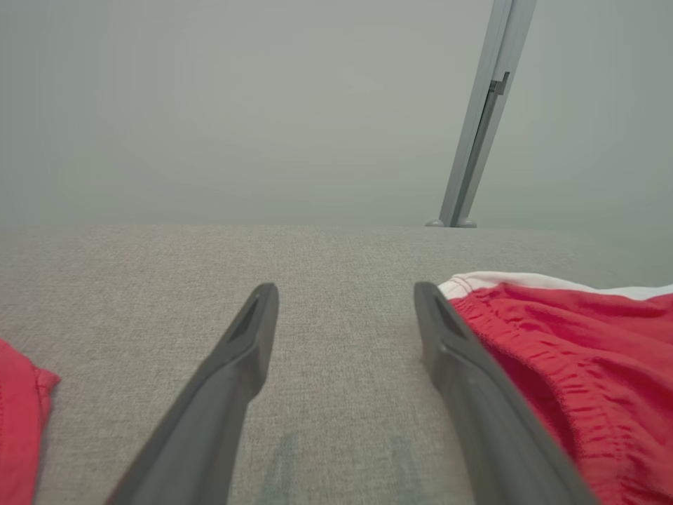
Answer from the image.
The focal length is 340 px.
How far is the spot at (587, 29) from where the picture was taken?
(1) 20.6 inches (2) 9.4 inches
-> 1
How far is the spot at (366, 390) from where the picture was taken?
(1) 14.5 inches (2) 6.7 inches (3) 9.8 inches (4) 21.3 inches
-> 2
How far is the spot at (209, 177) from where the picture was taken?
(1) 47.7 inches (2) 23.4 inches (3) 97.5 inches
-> 2
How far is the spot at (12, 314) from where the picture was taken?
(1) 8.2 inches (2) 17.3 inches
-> 1
